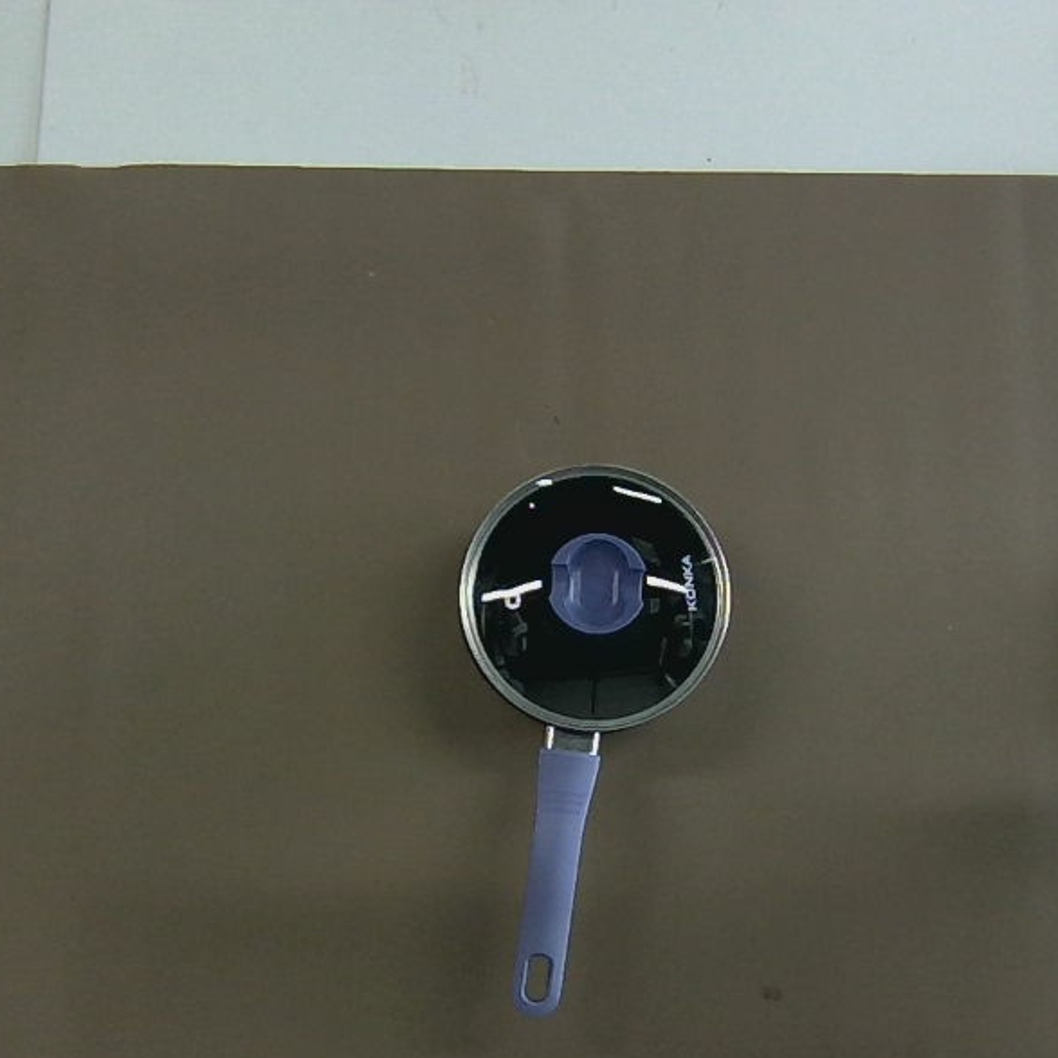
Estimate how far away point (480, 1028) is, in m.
0.847
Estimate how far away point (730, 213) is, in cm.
92.9
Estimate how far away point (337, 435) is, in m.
0.899
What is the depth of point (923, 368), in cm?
91.9
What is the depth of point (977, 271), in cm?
92.7
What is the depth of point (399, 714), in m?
0.879
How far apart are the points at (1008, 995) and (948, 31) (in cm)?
73.0
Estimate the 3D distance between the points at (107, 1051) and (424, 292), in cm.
58.5
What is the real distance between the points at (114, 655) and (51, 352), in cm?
22.7
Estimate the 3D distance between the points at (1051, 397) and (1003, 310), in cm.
7.6
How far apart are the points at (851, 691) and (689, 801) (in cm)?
14.2
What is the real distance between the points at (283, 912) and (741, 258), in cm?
58.1
